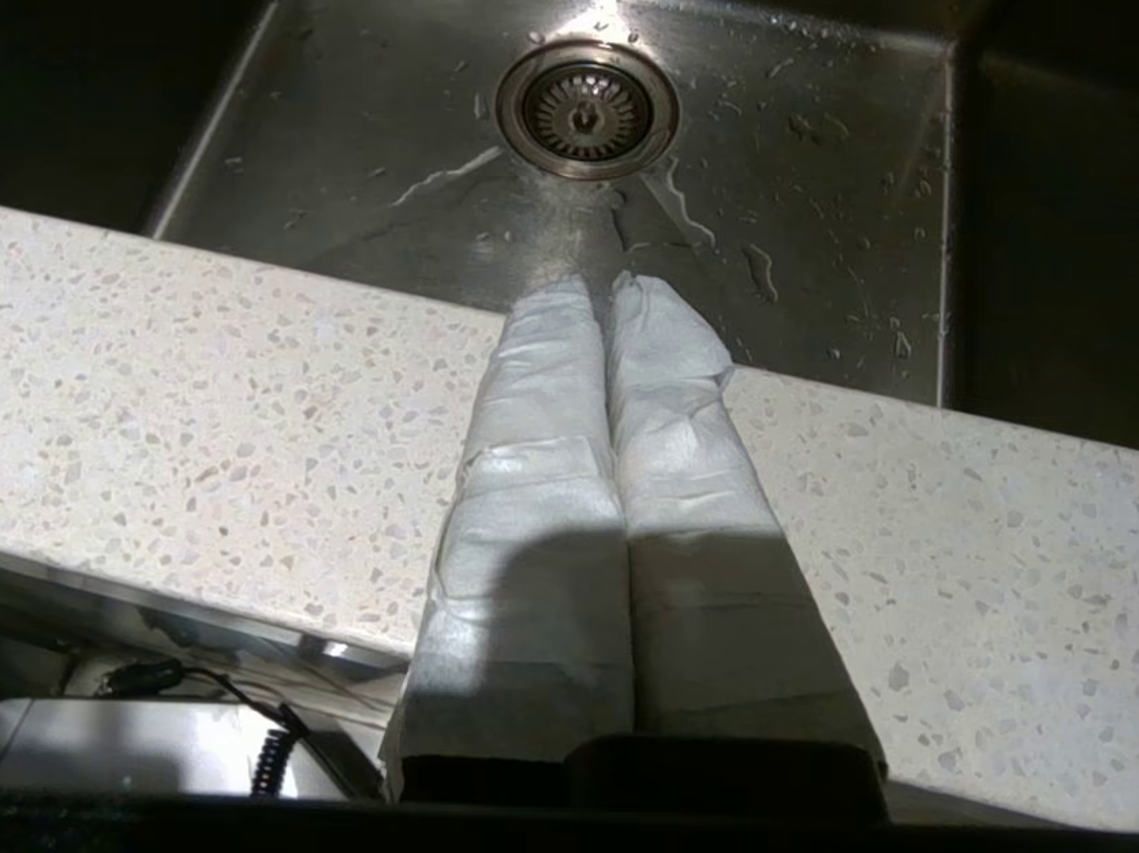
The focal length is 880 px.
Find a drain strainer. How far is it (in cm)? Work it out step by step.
Location: (587, 97)
Opposite edges: (497, 111), (673, 111)
Size in the image = 673 - 497 = 176 px
Real size ≈ 12.2 cm
Depth = focal length * real size / size in the image = 880 * 12.2 / 176 = 61.0 cm
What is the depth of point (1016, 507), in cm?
23.2
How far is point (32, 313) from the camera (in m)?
0.262
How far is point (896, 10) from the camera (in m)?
0.611
